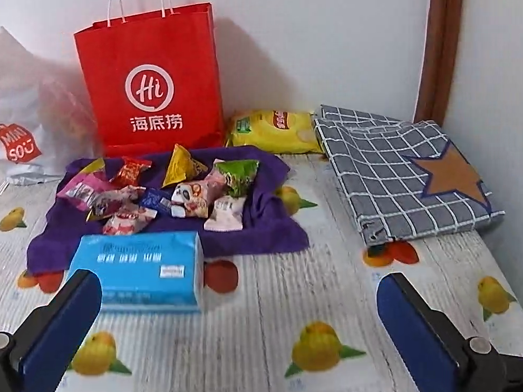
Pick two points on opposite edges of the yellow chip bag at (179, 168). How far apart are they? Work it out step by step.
True size ~ 5.4 cm
Endpoints: (168, 165), (199, 175)
Size in pixels = sqrt((199 - 168)**2 + (175 - 165)**2) = 33 px
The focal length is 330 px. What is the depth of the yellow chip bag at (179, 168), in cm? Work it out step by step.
Distance = focal length * true size / size in pixels = 330 * 5.4 / 33 = 54.0 cm
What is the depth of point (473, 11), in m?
0.437
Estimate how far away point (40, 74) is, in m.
0.483
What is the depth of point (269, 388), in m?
0.271
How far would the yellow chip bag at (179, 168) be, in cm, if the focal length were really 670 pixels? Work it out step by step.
Distance = focal length * true size / size in pixels = 670 * 5.4 / 33 = 109.6 cm
